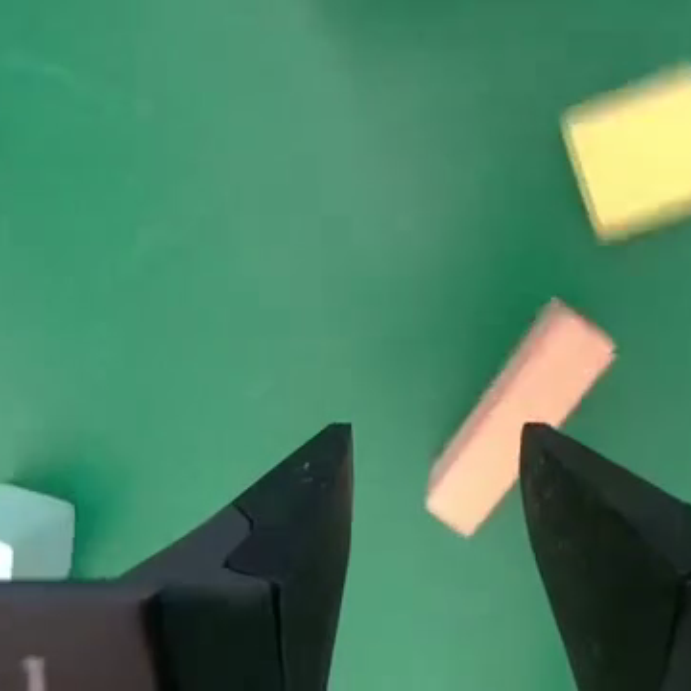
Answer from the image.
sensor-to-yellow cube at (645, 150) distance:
15 cm
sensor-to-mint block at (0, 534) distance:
19 cm
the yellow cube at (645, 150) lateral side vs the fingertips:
right
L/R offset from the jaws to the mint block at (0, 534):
left by 13 cm
